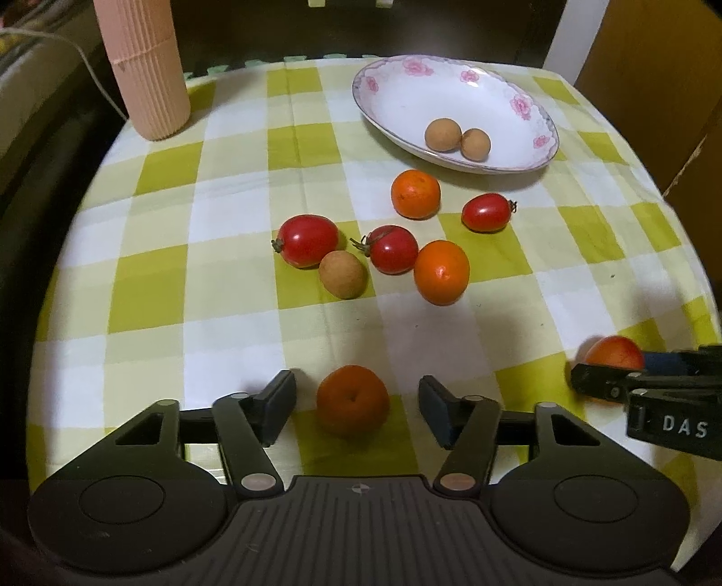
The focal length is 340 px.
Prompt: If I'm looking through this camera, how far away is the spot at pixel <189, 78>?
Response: about 292 mm

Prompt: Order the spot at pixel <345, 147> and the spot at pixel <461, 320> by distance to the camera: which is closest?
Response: the spot at pixel <461, 320>

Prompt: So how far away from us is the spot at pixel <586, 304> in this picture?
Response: about 201 mm

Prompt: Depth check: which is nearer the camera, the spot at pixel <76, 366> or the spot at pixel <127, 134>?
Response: the spot at pixel <76, 366>

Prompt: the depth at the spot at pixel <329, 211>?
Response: about 215 mm

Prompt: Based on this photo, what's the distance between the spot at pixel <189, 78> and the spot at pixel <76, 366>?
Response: about 337 mm

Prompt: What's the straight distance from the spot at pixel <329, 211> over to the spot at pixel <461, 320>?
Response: about 109 mm

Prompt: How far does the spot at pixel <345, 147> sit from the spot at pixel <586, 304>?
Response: about 217 mm

